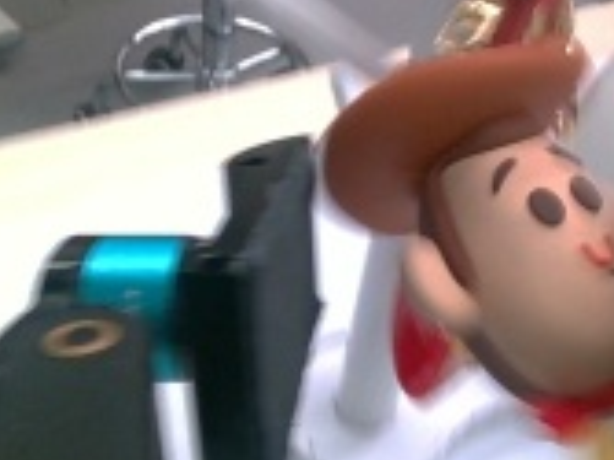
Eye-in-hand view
what depth is the surface at (112, 112) at
[A] 1.3 meters
[B] 0.8 meters

A

Camera distance of the surface at (332, 75)?
[A] 0.9 meters
[B] 0.4 meters

B

Give the range difference of the surface at (79, 71) relative to the surface at (189, 226).
[A] 1.1 meters
[B] 2.8 meters
[C] 0.7 meters
[D] 1.7 meters

A

